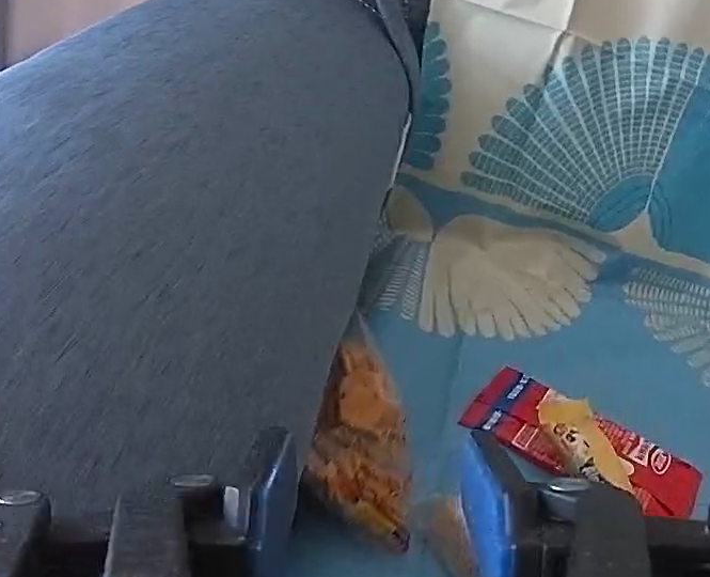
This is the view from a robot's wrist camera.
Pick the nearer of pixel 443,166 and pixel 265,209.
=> pixel 265,209
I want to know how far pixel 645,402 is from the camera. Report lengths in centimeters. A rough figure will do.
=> 49
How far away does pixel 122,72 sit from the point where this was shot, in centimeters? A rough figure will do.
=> 30
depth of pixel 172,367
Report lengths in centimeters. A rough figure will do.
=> 20
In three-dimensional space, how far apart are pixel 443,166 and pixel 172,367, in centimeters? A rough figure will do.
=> 40
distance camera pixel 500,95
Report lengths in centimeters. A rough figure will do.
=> 55
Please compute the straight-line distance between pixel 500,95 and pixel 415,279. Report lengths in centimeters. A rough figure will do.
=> 14
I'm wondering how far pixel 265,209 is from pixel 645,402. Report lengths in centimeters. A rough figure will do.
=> 32
